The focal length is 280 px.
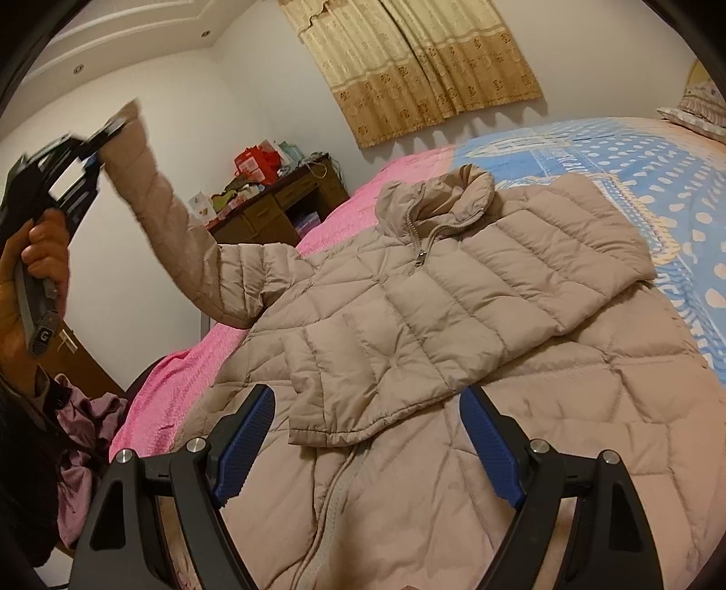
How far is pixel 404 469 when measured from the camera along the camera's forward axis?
0.13 meters

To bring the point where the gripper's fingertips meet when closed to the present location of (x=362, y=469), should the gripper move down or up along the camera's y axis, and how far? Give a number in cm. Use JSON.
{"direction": "down", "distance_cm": 5.3}

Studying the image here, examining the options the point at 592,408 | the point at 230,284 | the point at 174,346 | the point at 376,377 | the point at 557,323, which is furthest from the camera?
the point at 174,346

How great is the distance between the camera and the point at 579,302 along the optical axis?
0.14 m

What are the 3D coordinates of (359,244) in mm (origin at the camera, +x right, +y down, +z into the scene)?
(-14, -102, 413)

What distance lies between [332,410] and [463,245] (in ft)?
0.64

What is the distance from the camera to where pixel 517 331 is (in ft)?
0.52

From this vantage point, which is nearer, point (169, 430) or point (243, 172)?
point (169, 430)

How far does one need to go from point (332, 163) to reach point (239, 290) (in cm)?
212.7

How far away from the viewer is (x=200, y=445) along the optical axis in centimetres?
6.4

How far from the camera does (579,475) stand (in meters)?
0.05

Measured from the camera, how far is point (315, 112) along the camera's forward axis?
1.81m

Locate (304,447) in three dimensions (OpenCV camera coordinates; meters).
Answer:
(-0.044, 0.092, 0.170)

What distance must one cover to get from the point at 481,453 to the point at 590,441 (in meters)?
0.06

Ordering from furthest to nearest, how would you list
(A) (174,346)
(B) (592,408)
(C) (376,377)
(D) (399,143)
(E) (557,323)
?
1. (D) (399,143)
2. (A) (174,346)
3. (C) (376,377)
4. (E) (557,323)
5. (B) (592,408)

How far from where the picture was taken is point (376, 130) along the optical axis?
1.73 m

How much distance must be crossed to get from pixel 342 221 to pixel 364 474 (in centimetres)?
62.1

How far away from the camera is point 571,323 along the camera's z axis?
139 millimetres

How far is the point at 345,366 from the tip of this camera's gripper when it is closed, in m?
0.07

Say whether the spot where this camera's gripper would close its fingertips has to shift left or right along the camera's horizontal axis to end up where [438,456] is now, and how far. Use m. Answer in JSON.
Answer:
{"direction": "right", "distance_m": 0.035}

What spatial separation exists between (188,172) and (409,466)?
219.4cm

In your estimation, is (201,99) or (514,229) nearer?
(514,229)

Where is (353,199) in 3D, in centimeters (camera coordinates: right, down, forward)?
(-4.7, -35.8, 83.6)

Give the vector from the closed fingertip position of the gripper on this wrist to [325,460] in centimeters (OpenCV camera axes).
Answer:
(-2.8, 5.6, 2.6)

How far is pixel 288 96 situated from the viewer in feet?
5.72

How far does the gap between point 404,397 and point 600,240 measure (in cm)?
19.9

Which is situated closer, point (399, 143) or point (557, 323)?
point (557, 323)
